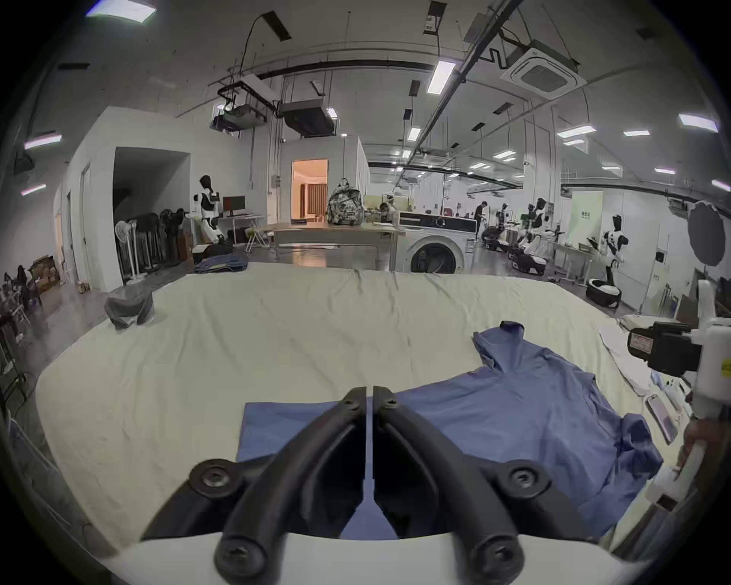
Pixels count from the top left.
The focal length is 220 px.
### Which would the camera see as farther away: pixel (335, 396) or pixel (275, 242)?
I'd go with pixel (275, 242).

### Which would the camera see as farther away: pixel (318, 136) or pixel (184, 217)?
I'd go with pixel (318, 136).

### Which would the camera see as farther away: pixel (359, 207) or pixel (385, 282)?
I'd go with pixel (359, 207).

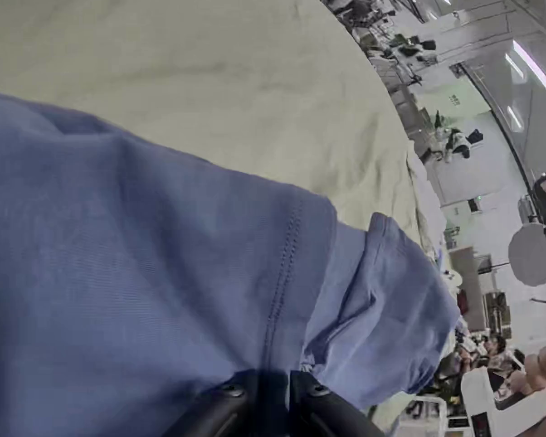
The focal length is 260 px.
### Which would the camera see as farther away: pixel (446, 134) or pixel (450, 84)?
I'd go with pixel (450, 84).

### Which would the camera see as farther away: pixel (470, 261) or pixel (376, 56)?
I'd go with pixel (376, 56).

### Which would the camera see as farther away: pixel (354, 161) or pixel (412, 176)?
I'd go with pixel (412, 176).

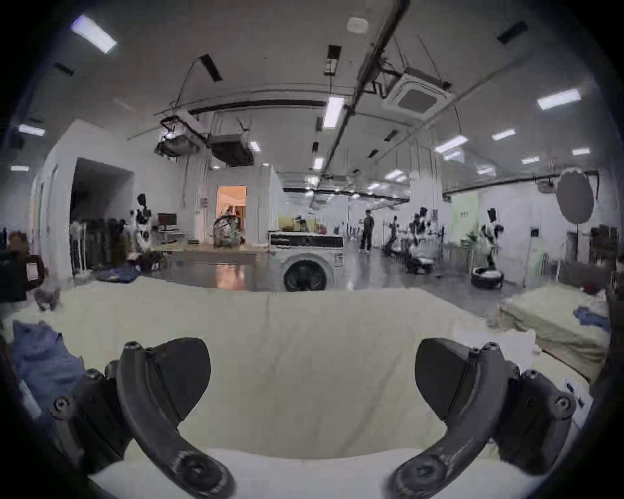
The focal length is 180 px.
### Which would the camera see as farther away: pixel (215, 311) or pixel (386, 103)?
I'd go with pixel (386, 103).

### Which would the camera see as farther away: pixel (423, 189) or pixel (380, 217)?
I'd go with pixel (380, 217).

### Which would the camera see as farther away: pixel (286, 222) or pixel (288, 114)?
I'd go with pixel (286, 222).

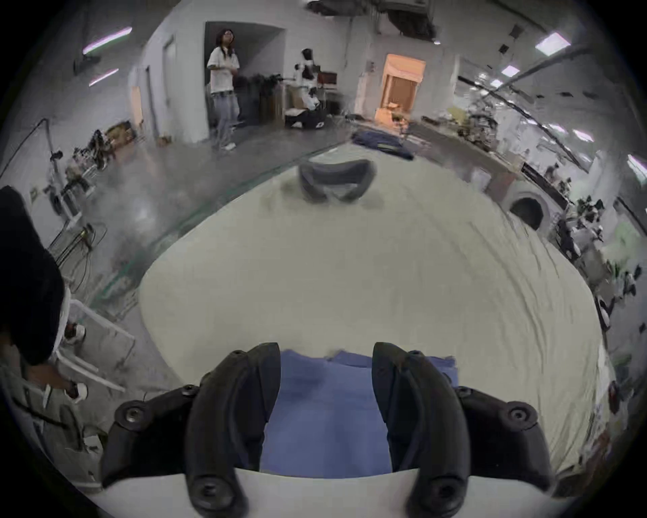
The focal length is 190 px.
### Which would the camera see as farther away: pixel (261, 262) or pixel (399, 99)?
I'd go with pixel (399, 99).

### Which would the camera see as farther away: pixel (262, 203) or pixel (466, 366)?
I'd go with pixel (262, 203).

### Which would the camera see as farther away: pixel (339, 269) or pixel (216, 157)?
I'd go with pixel (216, 157).

